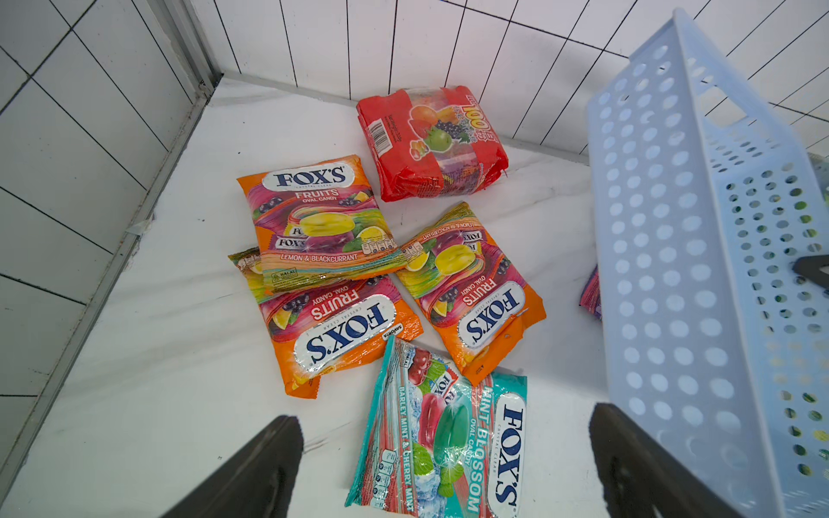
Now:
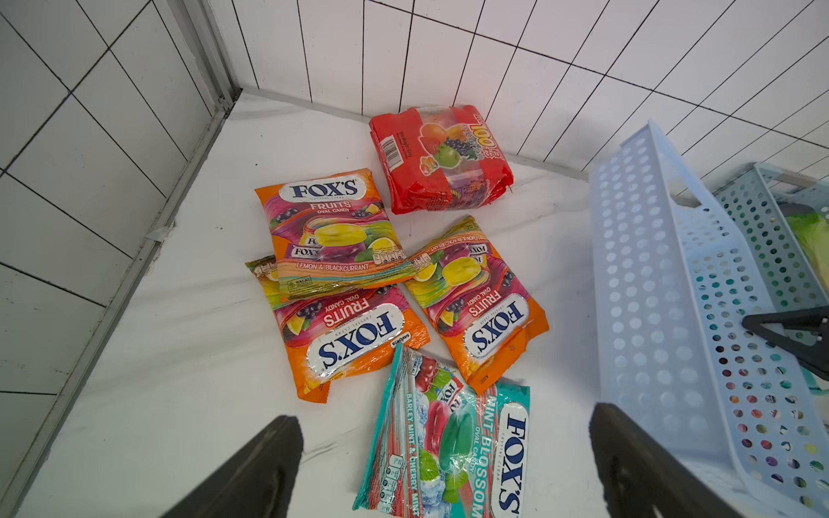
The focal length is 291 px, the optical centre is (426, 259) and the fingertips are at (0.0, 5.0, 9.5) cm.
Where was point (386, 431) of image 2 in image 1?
[378, 426]
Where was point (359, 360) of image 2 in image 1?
[349, 353]
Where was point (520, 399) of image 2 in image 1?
[517, 390]
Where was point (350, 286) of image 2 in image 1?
[338, 278]
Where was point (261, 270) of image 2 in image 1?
[245, 263]
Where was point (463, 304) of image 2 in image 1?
[457, 294]
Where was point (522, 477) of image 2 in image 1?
[519, 469]
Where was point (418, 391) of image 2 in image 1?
[411, 384]
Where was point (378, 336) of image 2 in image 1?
[368, 328]
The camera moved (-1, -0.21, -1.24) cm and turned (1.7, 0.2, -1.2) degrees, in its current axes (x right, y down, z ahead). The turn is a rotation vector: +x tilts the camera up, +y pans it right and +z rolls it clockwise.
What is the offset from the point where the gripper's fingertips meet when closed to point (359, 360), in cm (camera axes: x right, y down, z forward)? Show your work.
In image 1: (349, 353)
Lens distortion: small, but non-square pixels can throw off triangulation
Depth ≈ 28.7 cm
Right of the camera ≈ -6.6 cm
Down from the camera ≈ 9.3 cm
From the fingertips = (right, down, depth) − fingertips = (-6.6, 9.3, 28.7) − (0.0, 5.0, 9.5) = (-6.6, 4.3, 19.2) cm
Between the fingers? no
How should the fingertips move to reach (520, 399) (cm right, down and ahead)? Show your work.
In image 1: (517, 390)
Lens distortion: small
Without the rotation = (517, 390) rotated by (-1.7, -0.2, 1.2) degrees = (514, 402)
Disparity in x = 514 − 520 = -6 px, too small to triangulate
Depth ≈ 31.8 cm
Right of the camera ≈ 10.3 cm
Down from the camera ≈ 14.3 cm
From the fingertips = (right, down, depth) − fingertips = (10.3, 14.3, 31.8) − (0.0, 5.0, 9.5) = (10.3, 9.3, 22.3) cm
Between the fingers? no
